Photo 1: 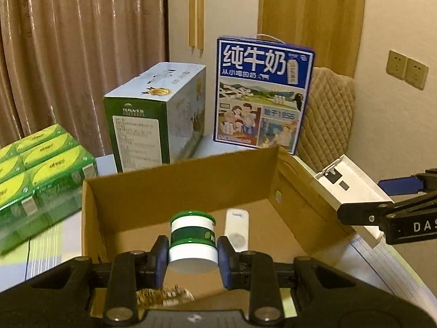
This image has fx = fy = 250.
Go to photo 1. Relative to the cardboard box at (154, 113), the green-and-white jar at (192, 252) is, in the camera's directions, 66 millimeters right, 150 millimeters down and 277 millimeters back.
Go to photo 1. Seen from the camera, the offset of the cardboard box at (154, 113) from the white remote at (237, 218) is 143 millimeters left, 180 millimeters up and 34 millimeters back.
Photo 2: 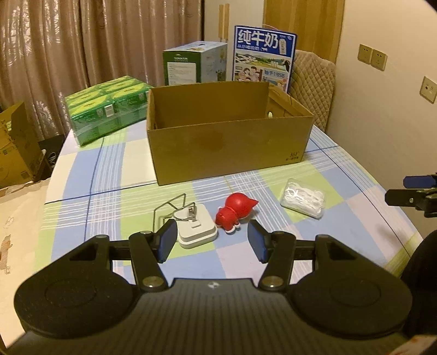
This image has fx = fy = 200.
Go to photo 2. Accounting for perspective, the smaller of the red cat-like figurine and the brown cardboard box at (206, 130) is the red cat-like figurine.
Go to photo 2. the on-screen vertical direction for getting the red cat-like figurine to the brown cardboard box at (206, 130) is up
